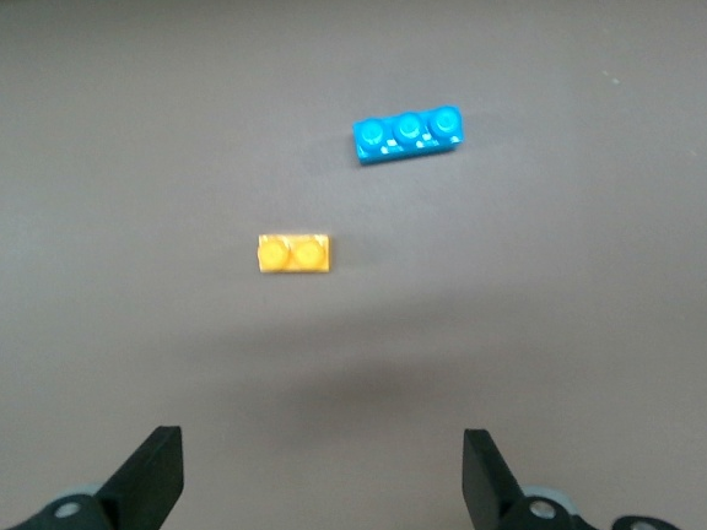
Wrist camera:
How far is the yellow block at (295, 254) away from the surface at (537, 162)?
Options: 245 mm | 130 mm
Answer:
245 mm
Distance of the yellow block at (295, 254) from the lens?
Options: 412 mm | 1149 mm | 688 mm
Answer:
412 mm
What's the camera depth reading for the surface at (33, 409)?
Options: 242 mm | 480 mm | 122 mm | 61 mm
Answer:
480 mm
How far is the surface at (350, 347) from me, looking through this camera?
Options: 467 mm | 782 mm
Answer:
467 mm
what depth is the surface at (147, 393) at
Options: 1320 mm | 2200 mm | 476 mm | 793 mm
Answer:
476 mm
